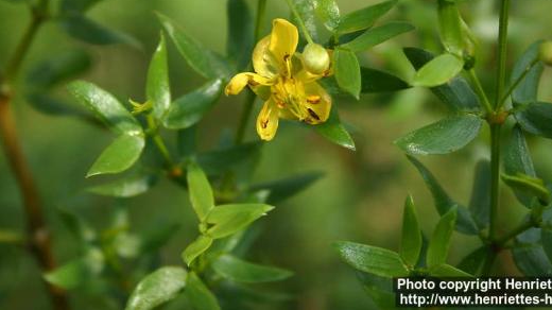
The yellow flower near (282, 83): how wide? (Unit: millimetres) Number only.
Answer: 18
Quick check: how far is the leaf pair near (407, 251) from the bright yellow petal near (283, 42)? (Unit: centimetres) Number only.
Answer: 4.2
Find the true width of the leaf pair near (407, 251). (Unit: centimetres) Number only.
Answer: 1.8
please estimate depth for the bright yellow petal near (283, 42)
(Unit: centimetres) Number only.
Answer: 21.9
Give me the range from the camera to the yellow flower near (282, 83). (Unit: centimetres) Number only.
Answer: 22.2
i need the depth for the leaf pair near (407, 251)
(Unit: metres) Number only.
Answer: 0.224
